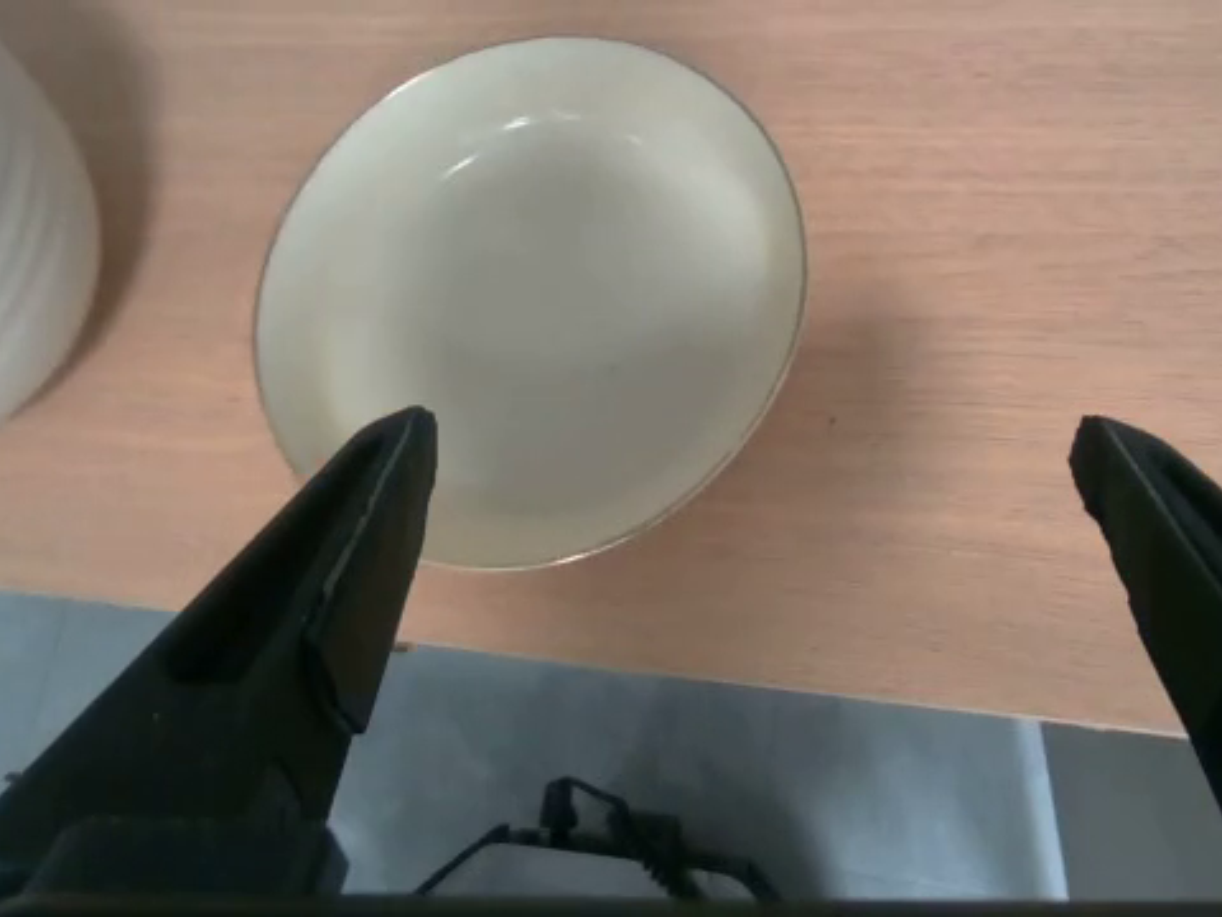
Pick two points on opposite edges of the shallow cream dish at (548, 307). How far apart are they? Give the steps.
Physical size ≈ 15.7 cm
Endpoints: (321, 160), (748, 436)
Size in pixels = sqrt((748 - 321)^2 + (436 - 160)^2) = 508 px
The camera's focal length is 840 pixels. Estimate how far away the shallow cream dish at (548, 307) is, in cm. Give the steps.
Depth = focal length * physical size / size in pixels = 840 * 15.7 / 508 = 26.0 cm
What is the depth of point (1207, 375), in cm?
22.9
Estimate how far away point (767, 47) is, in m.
0.276
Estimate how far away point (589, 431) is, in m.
0.241
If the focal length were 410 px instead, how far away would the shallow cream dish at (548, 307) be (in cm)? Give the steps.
Depth = focal length * physical size / size in pixels = 410 * 15.7 / 508 = 12.7 cm
